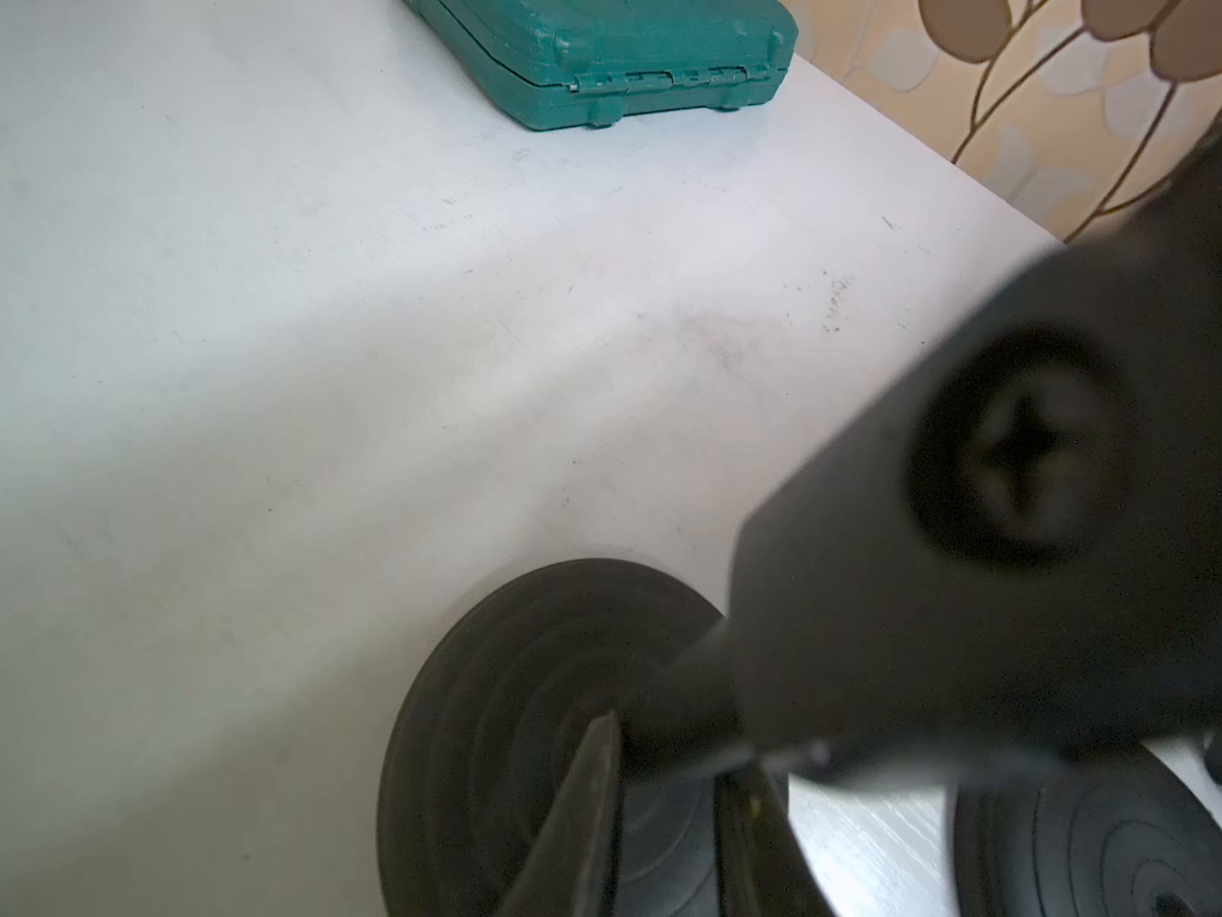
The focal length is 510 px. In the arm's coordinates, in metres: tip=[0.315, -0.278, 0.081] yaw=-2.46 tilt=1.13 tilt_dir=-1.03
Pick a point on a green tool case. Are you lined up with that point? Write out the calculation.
Green tool case: at (572, 62)
Going straight down, the gripper lands at: (604, 790)
Offset right in the image ≈ -0.051 m
Offset up in the image ≈ 0.318 m
Image right, in the arm's axes = (cos(yaw), sin(yaw)) = (cos(-2.46), sin(-2.46)) = (-0.777, -0.630)
Image up, in the arm's axes = (-sin(yaw), cos(yaw)) = (0.630, -0.777)
Move = offset right × image right + offset up × image up = -0.051 × (-0.777, -0.630) + 0.318 × (0.630, -0.777) = (0.240, -0.215) m
Goal = tip + move = (0.315, -0.278) + (0.240, -0.215) = (0.555, -0.493) m
Length of the move = √(0.240² + (-0.215)²) = 0.322 m
Lined up (within 0.02 m)? 0.322 ≥ 0.02, so no
